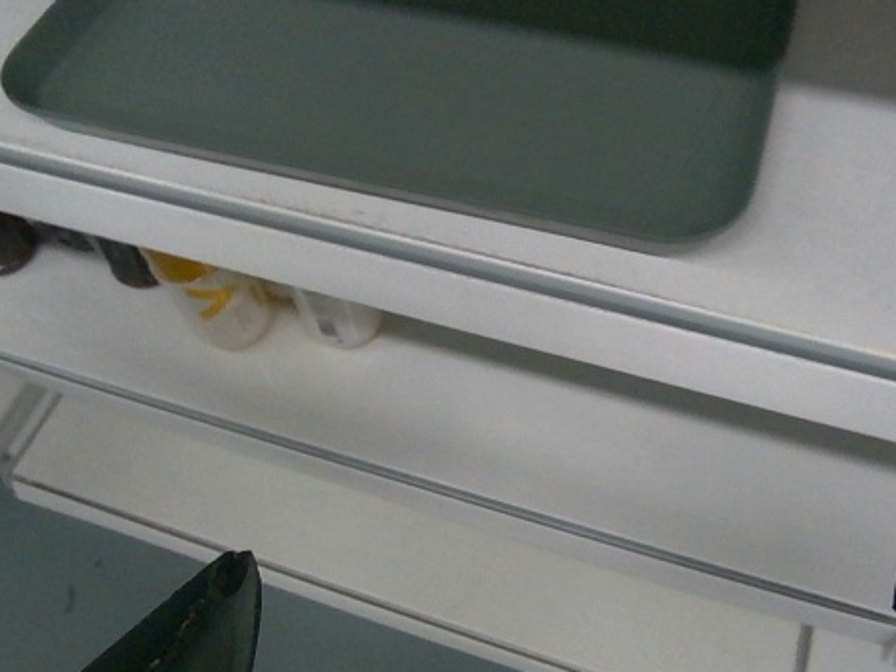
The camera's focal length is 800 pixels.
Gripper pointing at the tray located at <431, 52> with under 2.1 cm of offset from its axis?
No
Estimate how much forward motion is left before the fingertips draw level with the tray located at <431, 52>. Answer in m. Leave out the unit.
0.330
